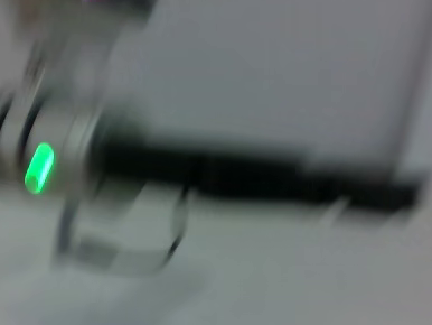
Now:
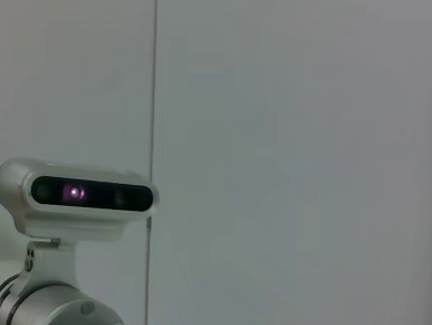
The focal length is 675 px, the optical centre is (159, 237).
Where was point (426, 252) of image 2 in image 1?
[408, 38]
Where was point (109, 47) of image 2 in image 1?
out of view
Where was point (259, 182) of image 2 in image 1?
out of view
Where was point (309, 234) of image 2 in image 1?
[285, 15]
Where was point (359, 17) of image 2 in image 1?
out of view
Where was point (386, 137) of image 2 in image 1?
out of view
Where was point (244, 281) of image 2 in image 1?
[211, 67]
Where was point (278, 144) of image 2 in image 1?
out of view
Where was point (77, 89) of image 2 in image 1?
out of view
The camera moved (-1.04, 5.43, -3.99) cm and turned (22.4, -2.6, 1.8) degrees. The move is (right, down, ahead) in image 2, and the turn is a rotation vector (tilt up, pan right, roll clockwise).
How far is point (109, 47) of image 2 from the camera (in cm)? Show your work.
In image 1: out of view, so can't triangulate
Estimated depth: about 70.5 cm
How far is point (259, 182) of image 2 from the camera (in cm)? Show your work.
In image 1: out of view, so can't triangulate
Estimated depth: about 75.9 cm
